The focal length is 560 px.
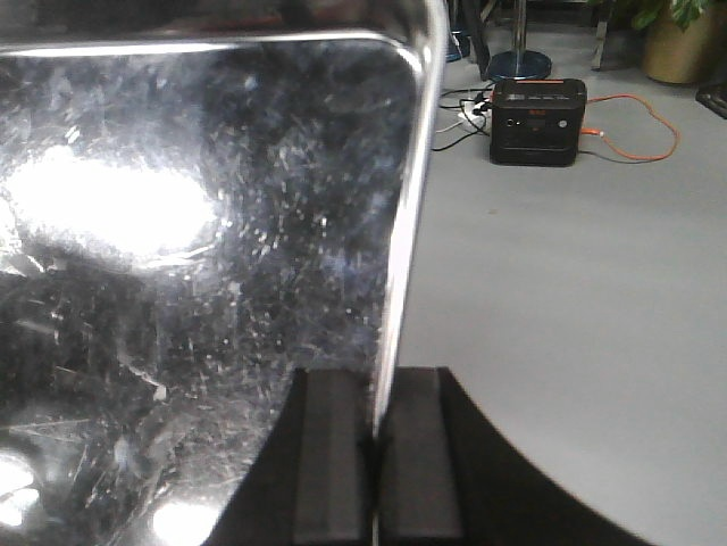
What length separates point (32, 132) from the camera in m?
0.215

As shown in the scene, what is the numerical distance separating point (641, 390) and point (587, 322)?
311 mm

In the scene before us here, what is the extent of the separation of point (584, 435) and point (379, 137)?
1084mm

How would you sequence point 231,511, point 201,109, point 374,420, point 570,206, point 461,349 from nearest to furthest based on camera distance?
point 231,511 → point 374,420 → point 201,109 → point 461,349 → point 570,206

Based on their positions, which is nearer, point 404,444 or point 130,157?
point 404,444

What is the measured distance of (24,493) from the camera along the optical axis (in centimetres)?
17.8

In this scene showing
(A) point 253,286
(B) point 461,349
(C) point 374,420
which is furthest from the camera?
(B) point 461,349

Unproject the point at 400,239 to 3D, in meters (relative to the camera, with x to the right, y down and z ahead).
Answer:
(0.010, -0.004, 0.154)

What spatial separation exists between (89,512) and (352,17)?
0.565 ft

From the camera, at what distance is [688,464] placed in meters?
1.066

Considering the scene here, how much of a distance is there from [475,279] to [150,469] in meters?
1.577

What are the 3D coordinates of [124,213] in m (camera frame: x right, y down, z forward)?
(-0.076, -0.013, 0.180)

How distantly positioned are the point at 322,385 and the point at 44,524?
0.414 feet

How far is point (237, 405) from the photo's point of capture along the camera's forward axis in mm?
159

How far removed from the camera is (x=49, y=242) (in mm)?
198

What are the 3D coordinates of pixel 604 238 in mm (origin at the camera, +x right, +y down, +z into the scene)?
(738, -47, 1735)

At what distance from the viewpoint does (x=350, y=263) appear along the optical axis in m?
0.153

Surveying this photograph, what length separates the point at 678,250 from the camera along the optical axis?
68.15 inches

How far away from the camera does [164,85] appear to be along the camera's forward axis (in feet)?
0.656

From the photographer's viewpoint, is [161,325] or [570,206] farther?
[570,206]

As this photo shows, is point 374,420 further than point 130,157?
No

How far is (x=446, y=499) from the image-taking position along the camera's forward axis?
0.083 meters

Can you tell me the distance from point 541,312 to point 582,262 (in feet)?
1.109
